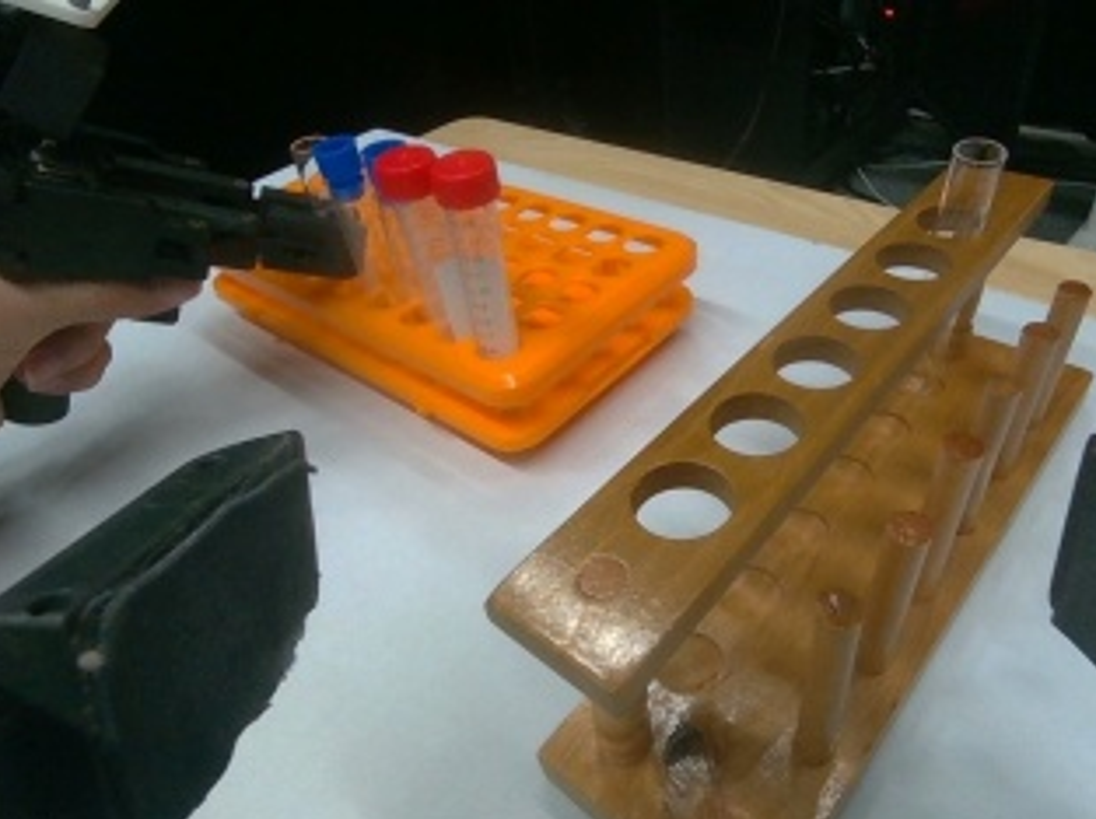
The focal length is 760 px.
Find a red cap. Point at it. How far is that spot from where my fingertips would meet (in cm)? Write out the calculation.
Where the fingertips would meet: pixel (664, 463), depth ~ 11.2 cm
Red cap: pixel (463, 173), depth ~ 23.0 cm
Ahead = object depth - fingertip depth = 23.0 - 11.2 = 11.8 cm
Right of the fingertips ~ -5.1 cm
Down from the fingertips ~ -8.1 cm
Distance = sqrt(ahead**2 + right**2 + down**2) = sqrt(11.8**2 + (-5.1)**2 + (-8.1)**2) = 15.2 cm
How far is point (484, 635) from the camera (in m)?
0.24
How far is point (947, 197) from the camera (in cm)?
23.6
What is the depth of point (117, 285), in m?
0.26
